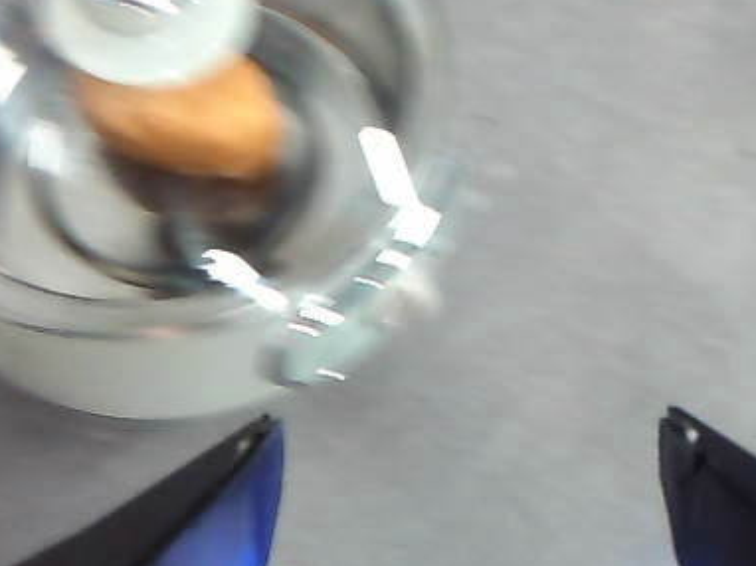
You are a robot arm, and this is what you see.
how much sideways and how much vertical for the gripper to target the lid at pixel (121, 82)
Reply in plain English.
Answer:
About 123 mm to the left and 19 mm up.
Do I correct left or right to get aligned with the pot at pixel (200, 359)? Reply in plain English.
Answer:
Left, I think.
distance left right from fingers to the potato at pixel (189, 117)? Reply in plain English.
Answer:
120 mm to the left, more or less.
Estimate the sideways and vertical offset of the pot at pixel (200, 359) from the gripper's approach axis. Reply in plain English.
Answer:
The alignment correction needed for the pot at pixel (200, 359) in the gripper's frame is 102 mm to the left and 83 mm down.
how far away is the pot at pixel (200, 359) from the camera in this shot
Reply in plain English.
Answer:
Roughly 342 mm from the viewpoint.
